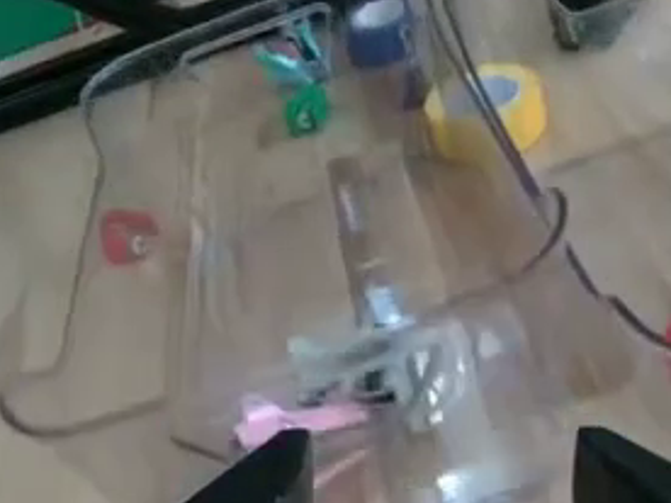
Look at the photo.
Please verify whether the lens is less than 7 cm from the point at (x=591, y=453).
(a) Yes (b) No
b
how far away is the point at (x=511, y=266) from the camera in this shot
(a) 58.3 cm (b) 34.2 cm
b
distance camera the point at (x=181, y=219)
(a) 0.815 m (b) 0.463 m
b
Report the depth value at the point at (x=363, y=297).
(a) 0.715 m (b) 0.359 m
b
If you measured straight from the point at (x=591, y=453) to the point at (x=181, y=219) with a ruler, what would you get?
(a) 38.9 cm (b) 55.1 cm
a
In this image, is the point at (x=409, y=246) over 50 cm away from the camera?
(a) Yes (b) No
b
